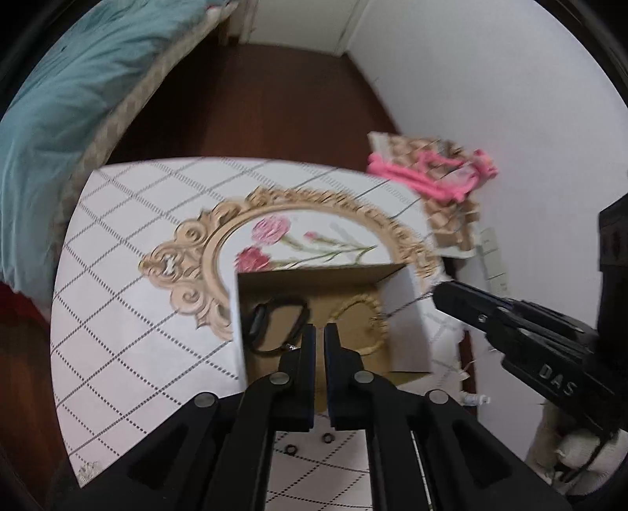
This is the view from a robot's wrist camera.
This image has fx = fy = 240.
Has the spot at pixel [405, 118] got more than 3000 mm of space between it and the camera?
No
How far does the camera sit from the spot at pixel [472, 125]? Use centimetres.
66.5 cm
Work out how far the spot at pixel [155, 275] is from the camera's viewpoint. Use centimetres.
22.1 cm
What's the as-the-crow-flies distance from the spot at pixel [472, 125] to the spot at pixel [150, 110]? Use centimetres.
146.8 cm
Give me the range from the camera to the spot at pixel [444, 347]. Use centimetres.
29.7 cm
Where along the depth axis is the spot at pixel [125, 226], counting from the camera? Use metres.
0.225 m
